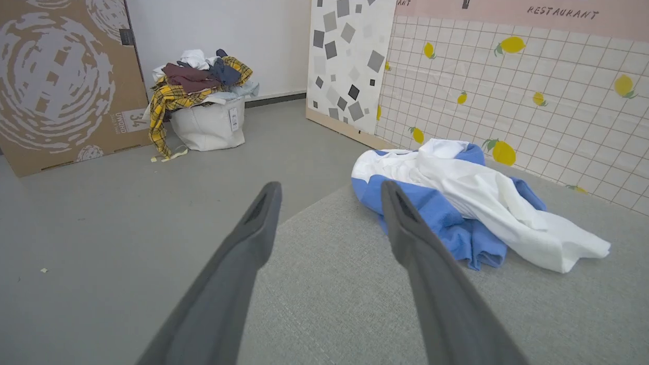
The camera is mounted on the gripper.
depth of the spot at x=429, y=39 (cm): 96.6
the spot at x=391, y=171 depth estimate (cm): 39.5
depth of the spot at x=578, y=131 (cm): 75.3
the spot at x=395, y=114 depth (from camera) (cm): 119.7
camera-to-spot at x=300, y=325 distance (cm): 23.8
